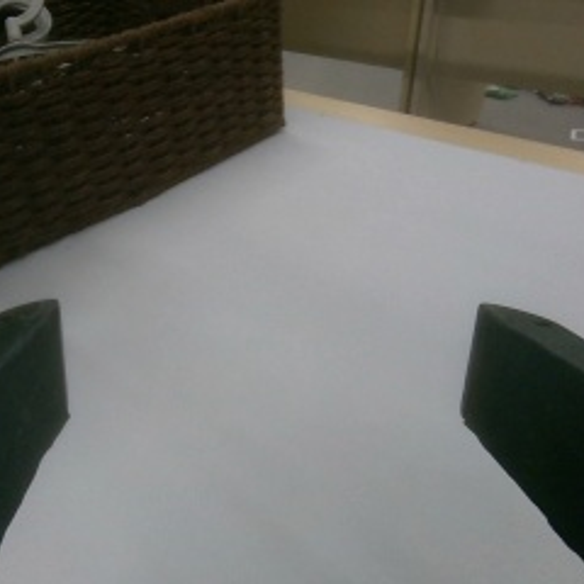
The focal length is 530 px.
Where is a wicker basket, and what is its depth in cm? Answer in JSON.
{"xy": [96, 120], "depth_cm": 36.5}
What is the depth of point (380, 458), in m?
0.220
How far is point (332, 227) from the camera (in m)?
0.366
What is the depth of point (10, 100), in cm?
31.9
